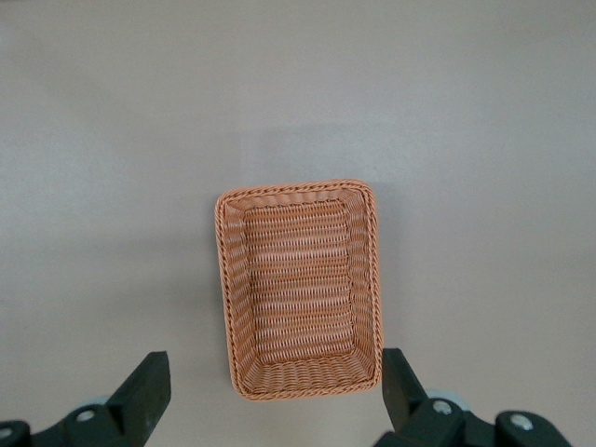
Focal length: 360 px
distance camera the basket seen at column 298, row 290 Roughly 61.3 cm.
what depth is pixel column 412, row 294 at Roughly 62.1 cm from the viewpoint.
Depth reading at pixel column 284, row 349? 62.4 cm or so.
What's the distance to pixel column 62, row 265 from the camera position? Roughly 61.1 cm from the viewpoint.
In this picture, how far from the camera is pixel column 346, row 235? That's 60.4 cm.
